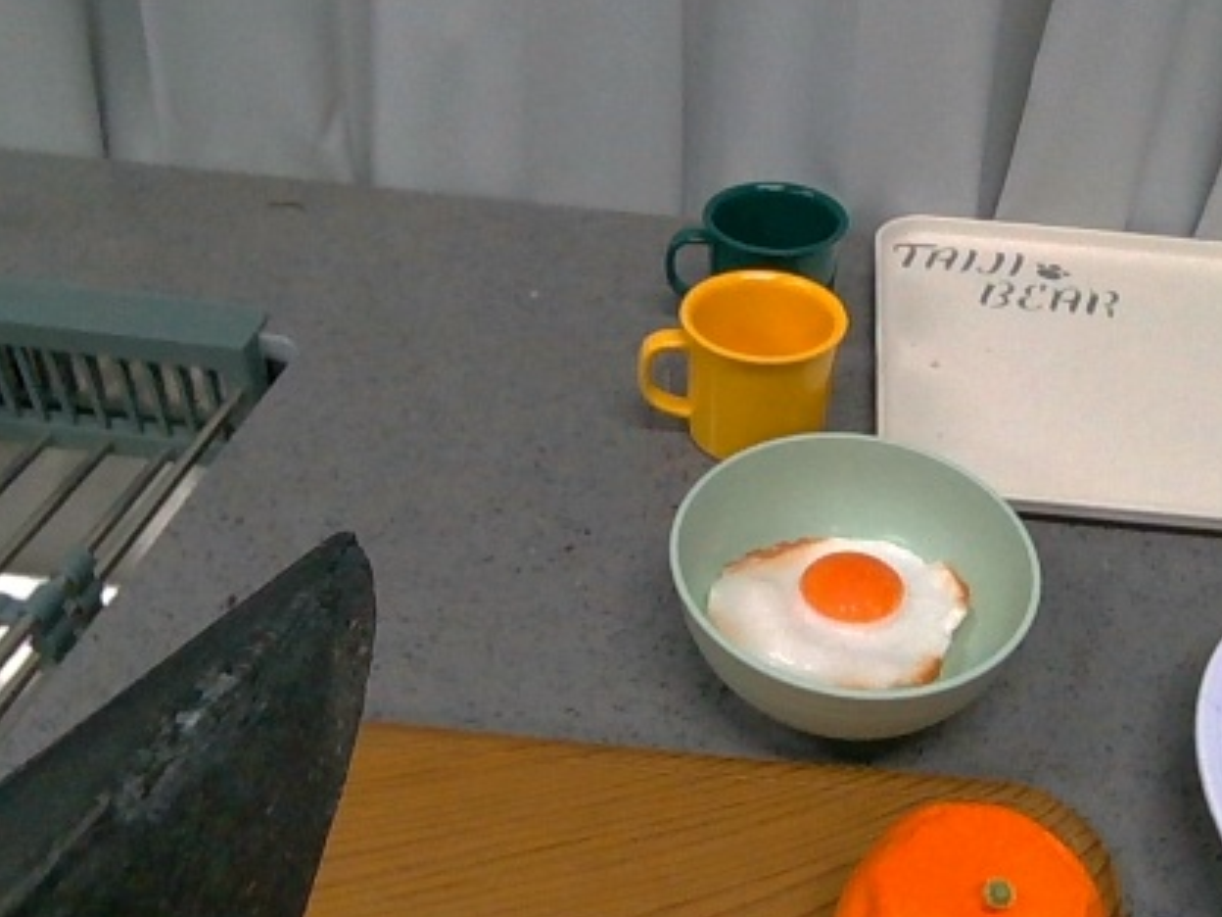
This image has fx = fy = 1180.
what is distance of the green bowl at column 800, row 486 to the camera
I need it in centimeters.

47.9cm

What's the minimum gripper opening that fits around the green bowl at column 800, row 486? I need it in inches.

5.1in

